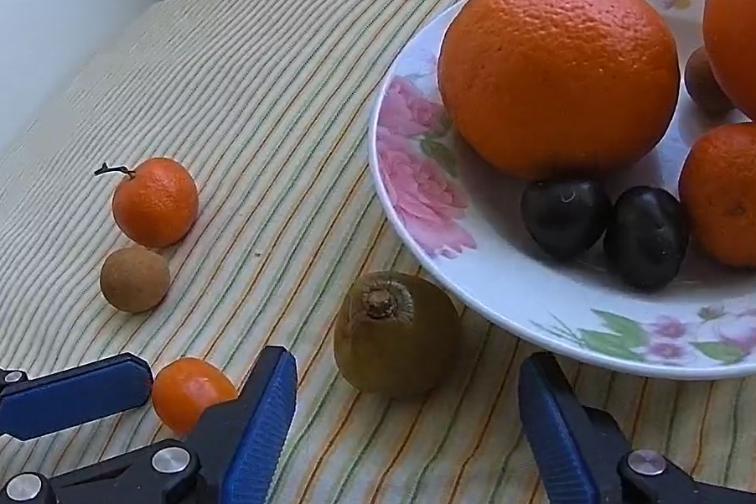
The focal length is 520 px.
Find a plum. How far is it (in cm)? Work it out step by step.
Pixel: (601, 226)
Opposite edges: (560, 177), (576, 258)
Size in pixels = sqrt((576 - 560)^2 + (258 - 177)^2) = 83 px
Actual size: about 2.1 cm
Depth = focal length * actual size / size in pixels = 520 * 2.1 / 83 = 13.2 cm
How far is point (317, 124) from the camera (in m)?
0.22
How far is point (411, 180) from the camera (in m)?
0.14
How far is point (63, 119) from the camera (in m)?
0.32
